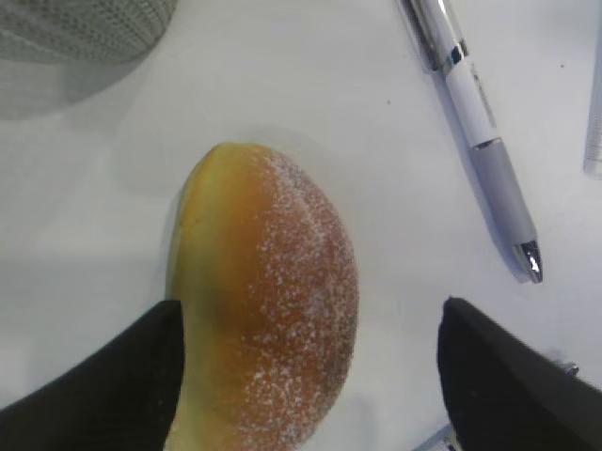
Question: What three-part shift, in the hand's frame, reaches the bread? I need it in mm. Roughly is fine. Answer in JSON. Positive means right and up and forward.
Answer: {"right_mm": -14, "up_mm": 8, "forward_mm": 14}

